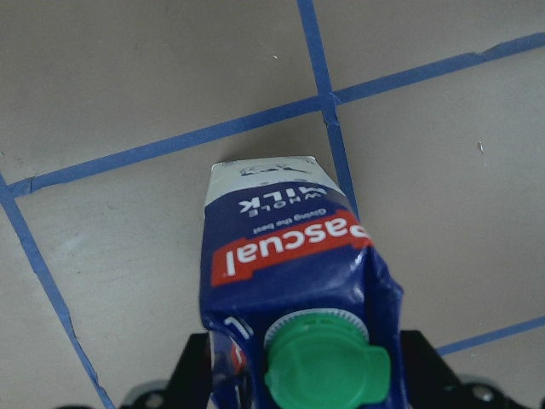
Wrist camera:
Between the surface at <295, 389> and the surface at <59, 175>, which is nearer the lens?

The surface at <295, 389>.

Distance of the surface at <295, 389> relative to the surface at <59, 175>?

23.8 cm.

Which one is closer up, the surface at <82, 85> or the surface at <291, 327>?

The surface at <291, 327>.

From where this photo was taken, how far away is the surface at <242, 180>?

20.0 cm.

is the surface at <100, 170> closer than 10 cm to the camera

No.

